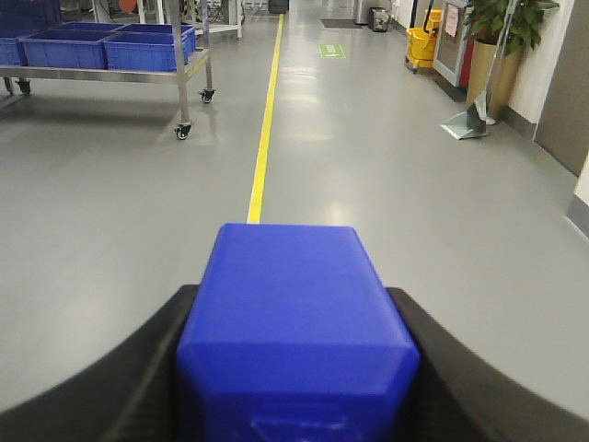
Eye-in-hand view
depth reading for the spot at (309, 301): 0.1 m
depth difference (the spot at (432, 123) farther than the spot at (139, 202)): 1.0 m
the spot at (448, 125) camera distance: 3.1 m
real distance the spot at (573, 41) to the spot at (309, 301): 3.0 m
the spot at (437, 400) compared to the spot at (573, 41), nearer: the spot at (437, 400)
